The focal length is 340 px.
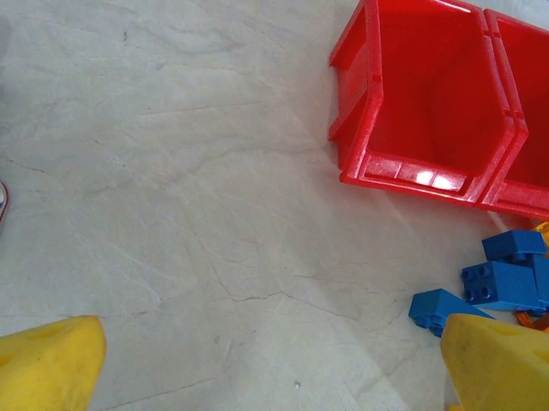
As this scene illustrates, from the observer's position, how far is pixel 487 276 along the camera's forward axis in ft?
0.851

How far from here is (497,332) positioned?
0.077 metres

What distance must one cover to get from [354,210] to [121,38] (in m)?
0.247

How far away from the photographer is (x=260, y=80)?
12.16 inches

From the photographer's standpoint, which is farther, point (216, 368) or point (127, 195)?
point (127, 195)

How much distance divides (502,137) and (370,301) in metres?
0.159

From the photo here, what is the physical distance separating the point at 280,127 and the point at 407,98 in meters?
0.150

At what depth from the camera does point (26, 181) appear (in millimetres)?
223

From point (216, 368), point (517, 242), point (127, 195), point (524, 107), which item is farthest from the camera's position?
point (524, 107)

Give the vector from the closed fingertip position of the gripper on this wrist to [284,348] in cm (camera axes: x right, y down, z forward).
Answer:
(0.9, 6.1, 13.3)

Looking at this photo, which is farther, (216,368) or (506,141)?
(506,141)

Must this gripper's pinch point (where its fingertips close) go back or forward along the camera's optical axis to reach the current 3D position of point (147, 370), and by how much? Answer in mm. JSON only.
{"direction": "forward", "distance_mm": 108}

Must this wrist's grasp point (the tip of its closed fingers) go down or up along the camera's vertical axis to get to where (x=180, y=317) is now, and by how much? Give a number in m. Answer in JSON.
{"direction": "down", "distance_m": 0.036}

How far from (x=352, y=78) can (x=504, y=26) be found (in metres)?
0.155

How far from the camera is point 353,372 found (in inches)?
9.11

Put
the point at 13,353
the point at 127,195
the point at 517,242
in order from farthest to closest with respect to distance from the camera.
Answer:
the point at 517,242, the point at 127,195, the point at 13,353

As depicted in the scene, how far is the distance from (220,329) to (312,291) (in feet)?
0.232

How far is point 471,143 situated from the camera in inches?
10.99

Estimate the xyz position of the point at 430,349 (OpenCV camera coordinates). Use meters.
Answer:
(0.121, 0.108, 0.252)

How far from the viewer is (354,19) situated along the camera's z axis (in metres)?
0.293

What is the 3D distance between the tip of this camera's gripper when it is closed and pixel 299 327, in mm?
151

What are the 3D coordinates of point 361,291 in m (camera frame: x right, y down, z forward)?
(0.070, 0.065, 0.256)

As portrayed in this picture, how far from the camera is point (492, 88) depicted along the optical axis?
267 mm

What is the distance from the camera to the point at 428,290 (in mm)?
271

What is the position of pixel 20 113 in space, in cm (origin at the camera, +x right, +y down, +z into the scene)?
(-17.9, -6.7, 23.9)

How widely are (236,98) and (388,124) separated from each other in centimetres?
14.8
